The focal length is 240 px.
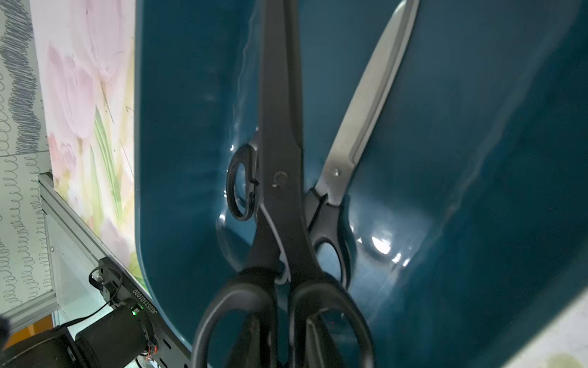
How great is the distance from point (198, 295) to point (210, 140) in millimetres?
106

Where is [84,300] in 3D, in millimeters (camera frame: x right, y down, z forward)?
(-373, 193, 402)

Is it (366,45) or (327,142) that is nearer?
(366,45)

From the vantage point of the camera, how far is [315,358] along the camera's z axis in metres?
0.061

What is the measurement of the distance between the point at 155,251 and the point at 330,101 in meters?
0.145

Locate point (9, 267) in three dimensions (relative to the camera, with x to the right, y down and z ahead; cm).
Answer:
(-52.8, 14.5, 41.2)

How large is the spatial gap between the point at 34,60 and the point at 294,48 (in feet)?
1.556

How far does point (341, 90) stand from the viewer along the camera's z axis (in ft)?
0.439

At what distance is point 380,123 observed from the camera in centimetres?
12.9

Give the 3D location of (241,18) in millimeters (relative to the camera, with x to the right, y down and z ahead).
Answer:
(-33, -95, 147)

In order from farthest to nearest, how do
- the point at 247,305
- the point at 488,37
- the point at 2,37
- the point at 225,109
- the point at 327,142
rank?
the point at 2,37
the point at 225,109
the point at 327,142
the point at 488,37
the point at 247,305

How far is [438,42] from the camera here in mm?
111

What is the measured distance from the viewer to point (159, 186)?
0.151 metres

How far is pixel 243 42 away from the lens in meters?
0.153

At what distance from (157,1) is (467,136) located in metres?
0.155

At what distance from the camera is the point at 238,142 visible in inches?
6.91

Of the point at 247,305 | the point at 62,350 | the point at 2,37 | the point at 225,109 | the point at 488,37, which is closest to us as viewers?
the point at 247,305

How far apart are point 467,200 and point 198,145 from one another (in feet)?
0.519

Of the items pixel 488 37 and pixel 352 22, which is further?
pixel 352 22

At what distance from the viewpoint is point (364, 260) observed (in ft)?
0.492

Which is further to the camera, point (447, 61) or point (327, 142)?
point (327, 142)

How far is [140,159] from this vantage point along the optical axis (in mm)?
137

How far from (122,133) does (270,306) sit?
0.843ft
